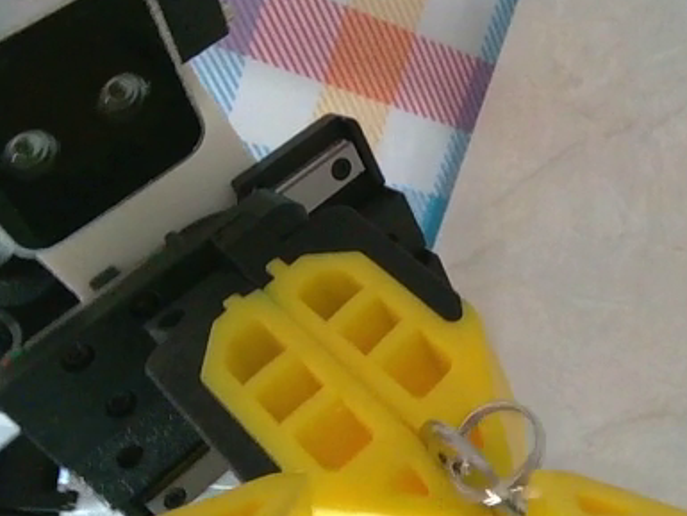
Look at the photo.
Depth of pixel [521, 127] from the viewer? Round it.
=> Approximately 0.69 meters.
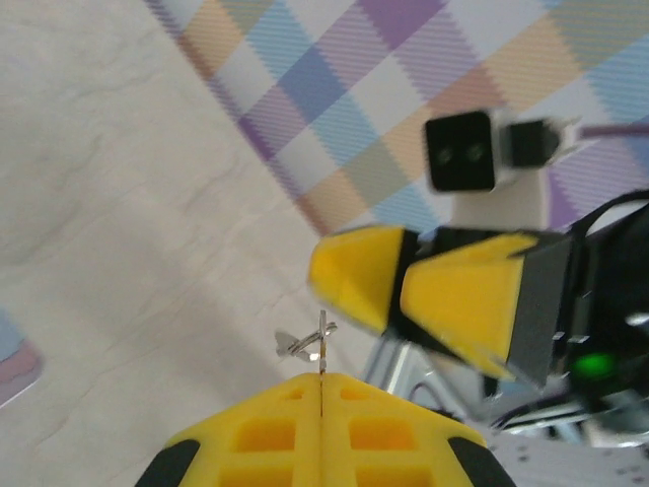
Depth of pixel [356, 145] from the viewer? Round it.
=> Approximately 0.66 meters.
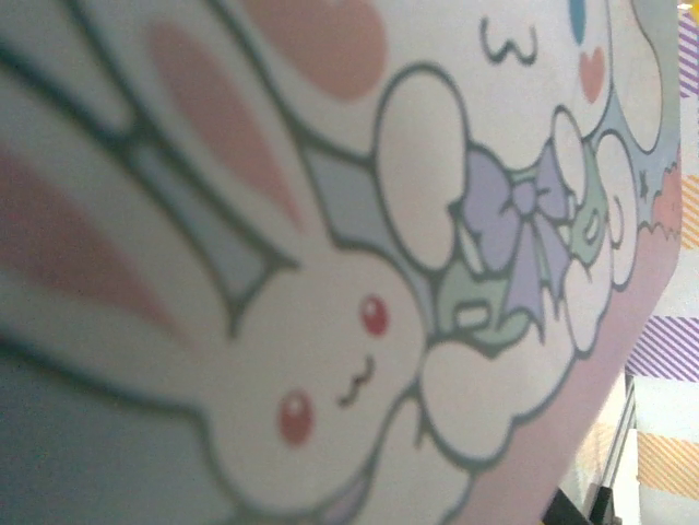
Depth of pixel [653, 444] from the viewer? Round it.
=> Approximately 0.60 meters.
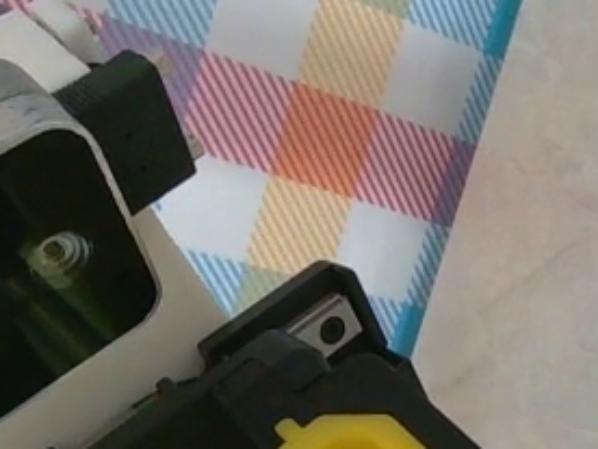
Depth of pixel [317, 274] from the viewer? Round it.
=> Approximately 0.17 meters.
